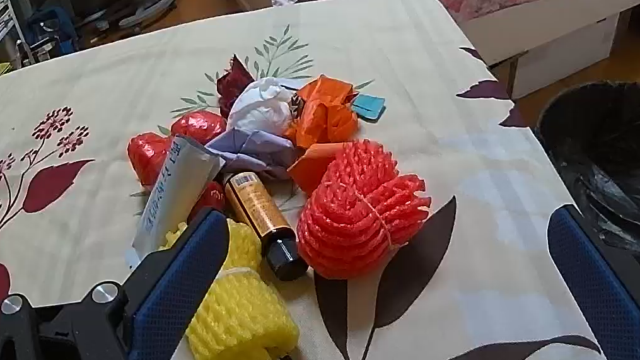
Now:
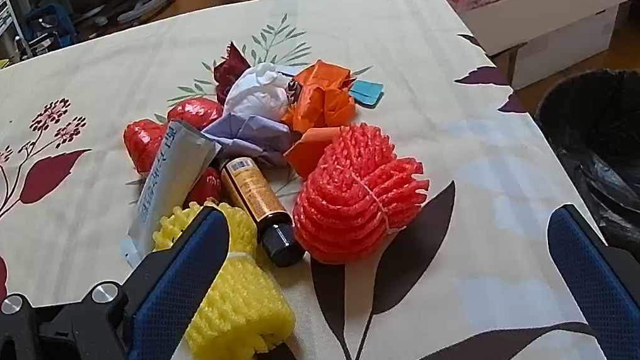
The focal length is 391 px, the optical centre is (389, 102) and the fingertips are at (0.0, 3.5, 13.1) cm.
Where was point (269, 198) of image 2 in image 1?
[273, 213]
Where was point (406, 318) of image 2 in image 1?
[408, 332]
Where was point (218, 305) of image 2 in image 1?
[224, 320]
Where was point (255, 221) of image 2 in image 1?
[259, 236]
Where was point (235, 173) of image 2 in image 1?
[239, 187]
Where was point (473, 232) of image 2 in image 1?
[474, 247]
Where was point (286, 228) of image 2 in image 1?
[290, 243]
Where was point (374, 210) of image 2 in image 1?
[377, 227]
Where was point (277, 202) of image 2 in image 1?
[280, 217]
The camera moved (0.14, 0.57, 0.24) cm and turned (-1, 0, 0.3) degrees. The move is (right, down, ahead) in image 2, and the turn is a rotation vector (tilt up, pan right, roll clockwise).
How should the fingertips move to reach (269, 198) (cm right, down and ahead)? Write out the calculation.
Match in image 1: (273, 213)
Lens distortion: small
Without the rotation = (273, 213) rotated by (1, 0, -0.3) degrees = (274, 206)
Shift in y = 206 - 198 = 8 px, too small to triangulate
Estimated depth ≈ 19.5 cm
Right of the camera ≈ -6.3 cm
Down from the camera ≈ 5.1 cm
From the fingertips = (right, down, depth) - fingertips = (-6.3, 5.1, 19.5) - (0.0, 3.5, 13.1) = (-6.3, 1.6, 6.4) cm
Between the fingers? no
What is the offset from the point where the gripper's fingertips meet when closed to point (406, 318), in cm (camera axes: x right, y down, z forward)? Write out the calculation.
Match in image 1: (408, 332)
Lens distortion: too large to triangulate
Estimated depth ≈ 16.4 cm
Right of the camera ≈ 0.8 cm
Down from the camera ≈ 10.2 cm
From the fingertips = (right, down, depth) - fingertips = (0.8, 10.2, 16.4) - (0.0, 3.5, 13.1) = (0.8, 6.7, 3.3) cm
Between the fingers? no
